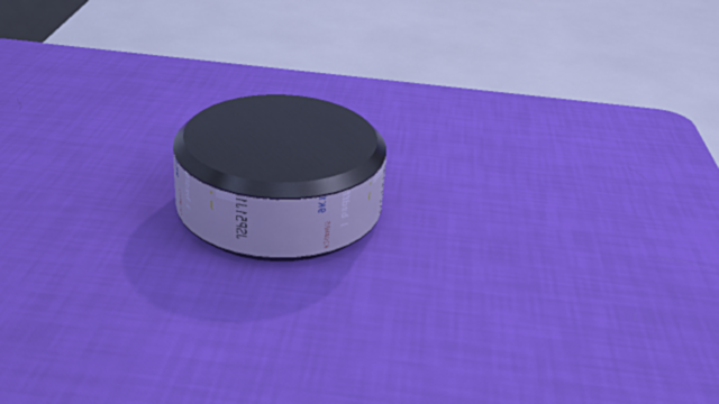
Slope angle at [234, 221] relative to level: 90°
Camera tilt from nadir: 59°
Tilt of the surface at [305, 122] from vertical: 90°
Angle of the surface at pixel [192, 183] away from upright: 1°
